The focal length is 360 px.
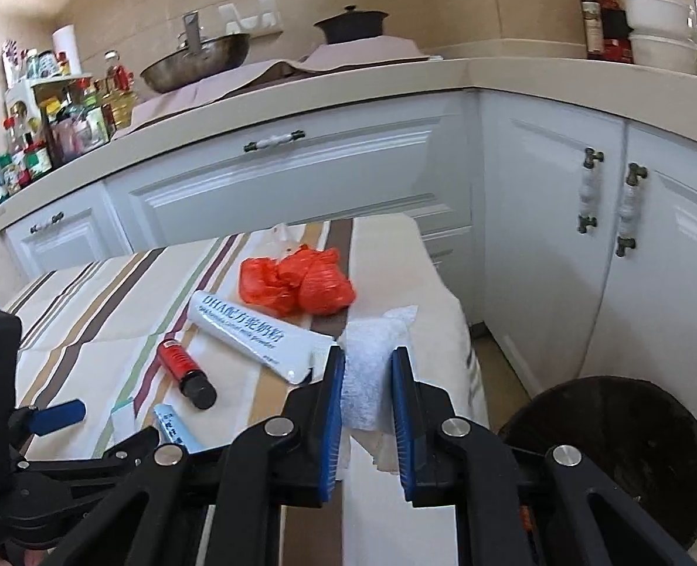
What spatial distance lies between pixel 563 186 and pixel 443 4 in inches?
30.35

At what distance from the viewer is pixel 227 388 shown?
238 millimetres

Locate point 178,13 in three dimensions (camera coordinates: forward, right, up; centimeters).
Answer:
(84.8, -58.3, 88.0)

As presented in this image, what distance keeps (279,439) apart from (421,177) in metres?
0.71

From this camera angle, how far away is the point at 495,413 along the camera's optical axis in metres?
0.81

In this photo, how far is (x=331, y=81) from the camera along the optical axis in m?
0.58

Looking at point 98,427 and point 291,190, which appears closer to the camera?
point 98,427

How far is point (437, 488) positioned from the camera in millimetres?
63

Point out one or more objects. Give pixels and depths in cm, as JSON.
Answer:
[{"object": "white crumpled tissue", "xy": [369, 366], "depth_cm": 12.1}, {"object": "dark round bin", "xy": [621, 447], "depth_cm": 33.0}, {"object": "beige counter", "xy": [428, 78], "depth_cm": 59.3}]

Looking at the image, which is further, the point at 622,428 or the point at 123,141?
the point at 123,141

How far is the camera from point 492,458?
64 millimetres

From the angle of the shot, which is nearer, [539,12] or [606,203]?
[606,203]

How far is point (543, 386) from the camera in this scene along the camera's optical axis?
0.66 m

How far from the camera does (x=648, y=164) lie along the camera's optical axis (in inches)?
11.01

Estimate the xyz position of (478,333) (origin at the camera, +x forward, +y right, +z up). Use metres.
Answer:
(0.992, 0.374, -0.147)

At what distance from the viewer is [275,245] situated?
42.4 centimetres

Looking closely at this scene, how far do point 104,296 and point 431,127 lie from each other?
2.125ft

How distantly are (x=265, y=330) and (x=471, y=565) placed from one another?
230 millimetres
